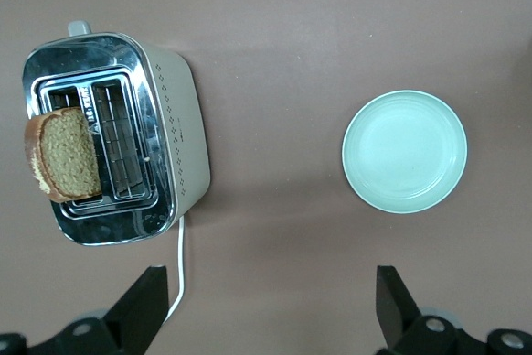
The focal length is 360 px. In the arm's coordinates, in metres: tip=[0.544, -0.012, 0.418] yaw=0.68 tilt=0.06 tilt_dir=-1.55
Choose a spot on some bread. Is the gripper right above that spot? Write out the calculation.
Bread: pixel (59, 148)
Spot straight below the gripper: (299, 141)
Error right in the picture: about -0.260 m
Error up in the picture: about 0.025 m
Picture right, in the arm's axes = (cos(yaw), sin(yaw)) = (cos(0.68), sin(0.68)) = (0.778, 0.629)
Picture up, in the arm's axes = (-sin(yaw), cos(yaw)) = (-0.629, 0.778)
Move = error right * picture right + error up * picture up = -0.260 * (0.778, 0.629) + 0.025 * (-0.629, 0.778) = (-0.218, -0.144) m
Target = tip + move = (0.544, -0.012) + (-0.218, -0.144) = (0.326, -0.156) m
Length of the move = sqrt((-0.218)^2 + (-0.144)^2) = 0.261 m
Lined up (within 0.02 m)? 0.261 >= 0.02, so no
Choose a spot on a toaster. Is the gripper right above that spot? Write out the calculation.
Toaster: pixel (133, 87)
Spot straight below the gripper: (299, 141)
Error right in the picture: about -0.184 m
Error up in the picture: about 0.091 m
Picture right, in the arm's axes = (cos(yaw), sin(yaw)) = (cos(0.68), sin(0.68)) = (0.778, 0.629)
Picture up, in the arm's axes = (-sin(yaw), cos(yaw)) = (-0.629, 0.778)
Move = error right * picture right + error up * picture up = -0.184 * (0.778, 0.629) + 0.091 * (-0.629, 0.778) = (-0.200, -0.045) m
Target = tip + move = (0.544, -0.012) + (-0.200, -0.045) = (0.344, -0.057) m
Length of the move = sqrt((-0.200)^2 + (-0.045)^2) = 0.205 m
Lined up (within 0.02 m)? 0.205 >= 0.02, so no
